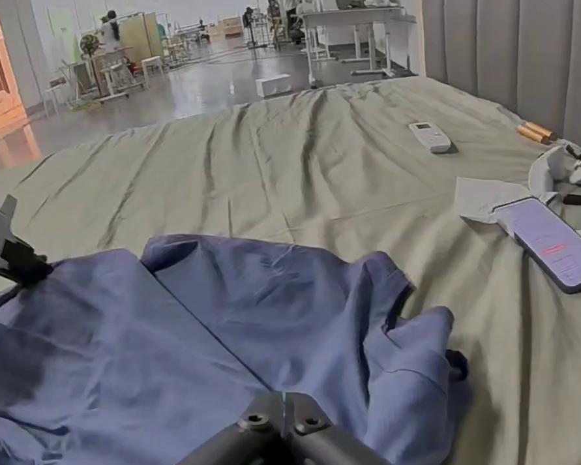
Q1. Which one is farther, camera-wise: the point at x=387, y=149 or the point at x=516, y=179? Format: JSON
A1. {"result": "point at x=387, y=149"}

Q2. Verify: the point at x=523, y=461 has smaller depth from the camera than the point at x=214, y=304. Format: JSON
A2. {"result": true}

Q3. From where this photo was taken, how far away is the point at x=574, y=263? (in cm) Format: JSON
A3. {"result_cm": 32.8}

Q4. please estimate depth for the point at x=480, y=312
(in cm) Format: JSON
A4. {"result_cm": 31.1}

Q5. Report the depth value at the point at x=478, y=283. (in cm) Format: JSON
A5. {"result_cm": 34.3}

